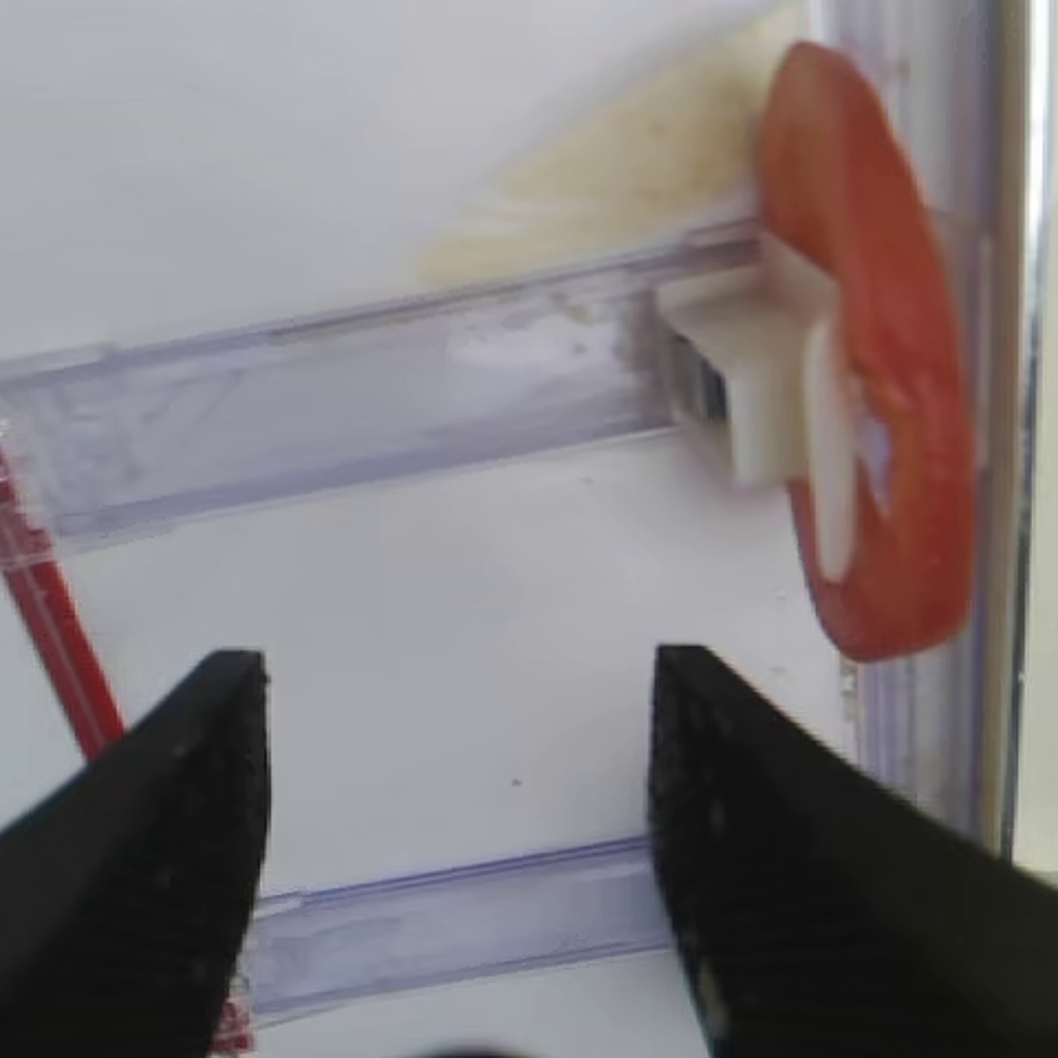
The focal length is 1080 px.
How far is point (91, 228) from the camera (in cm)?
18.5
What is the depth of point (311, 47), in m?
0.17
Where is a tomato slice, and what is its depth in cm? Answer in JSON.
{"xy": [840, 199], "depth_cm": 14.0}
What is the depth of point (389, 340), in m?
0.20
